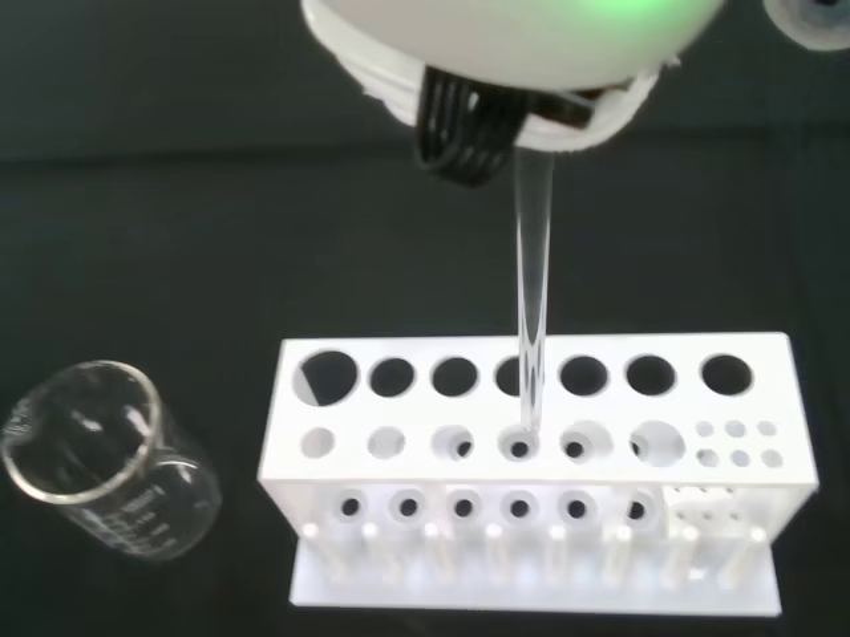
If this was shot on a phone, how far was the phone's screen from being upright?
About 57°.
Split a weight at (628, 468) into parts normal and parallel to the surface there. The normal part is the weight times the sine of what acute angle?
About 81°.
